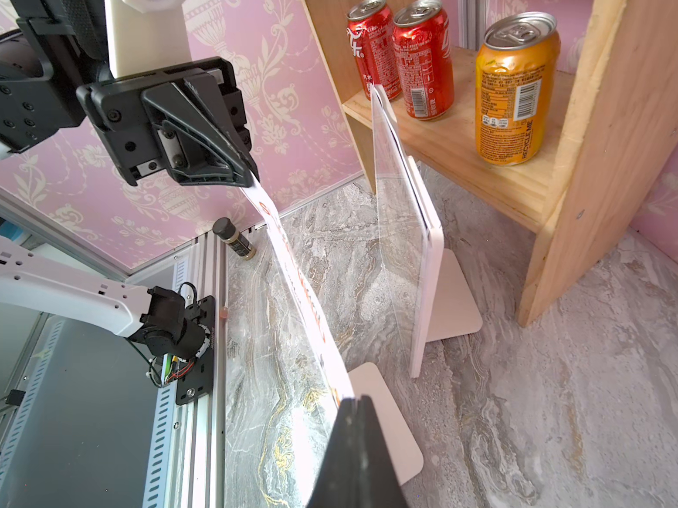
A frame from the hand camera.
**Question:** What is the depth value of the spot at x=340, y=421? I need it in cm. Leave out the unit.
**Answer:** 8.2

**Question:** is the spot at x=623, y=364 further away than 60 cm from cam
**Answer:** no

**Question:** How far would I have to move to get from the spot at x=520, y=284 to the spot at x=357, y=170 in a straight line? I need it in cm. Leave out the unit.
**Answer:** 49.5

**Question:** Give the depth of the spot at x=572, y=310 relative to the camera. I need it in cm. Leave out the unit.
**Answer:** 40.5

